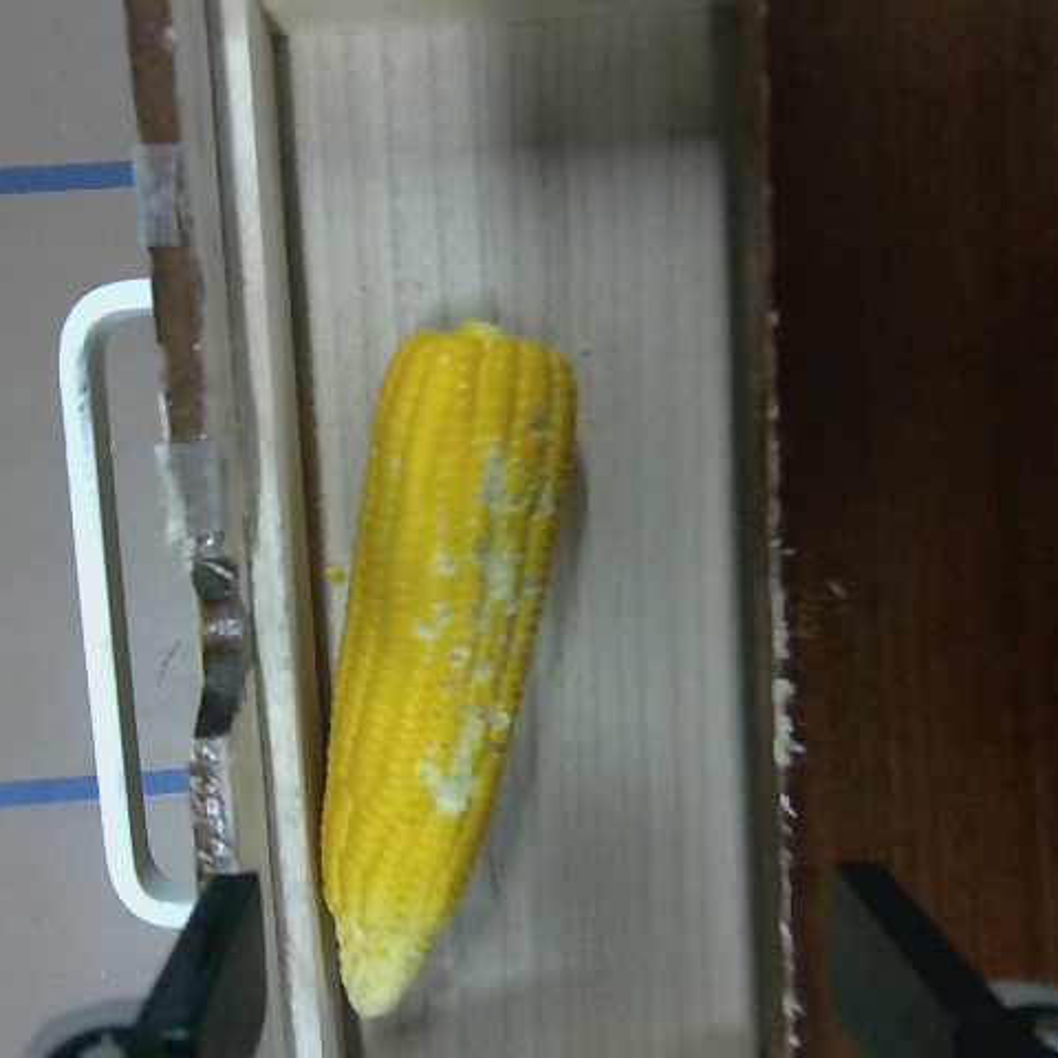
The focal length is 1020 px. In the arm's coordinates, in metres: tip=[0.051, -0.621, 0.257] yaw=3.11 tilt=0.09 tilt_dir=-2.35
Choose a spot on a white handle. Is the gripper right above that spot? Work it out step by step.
White handle: pixel (162, 902)
Where the gripper would land: (490, 749)
Gap right in the image ≈ -0.085 m
Gap up in the image ≈ -0.041 m
Image right, in the arm's axes = (cos(yaw), sin(yaw)) = (cos(3.11), sin(3.11)) = (-1.000, 0.032)
Image up, in the arm's axes = (-sin(yaw), cos(yaw)) = (-0.032, -1.000)
Move = gap right × image right + gap up × image up = -0.085 × (-1.000, 0.032) + (-0.041) × (-0.032, -1.000) = (0.086, 0.038) m
Goal = tip + move = (0.051, -0.621) + (0.086, 0.038) = (0.137, -0.583) m
Distance to move = √(0.086² + 0.038²) = 0.094 m
Lined up (within 0.02 m)? 0.094 ≥ 0.02, so no
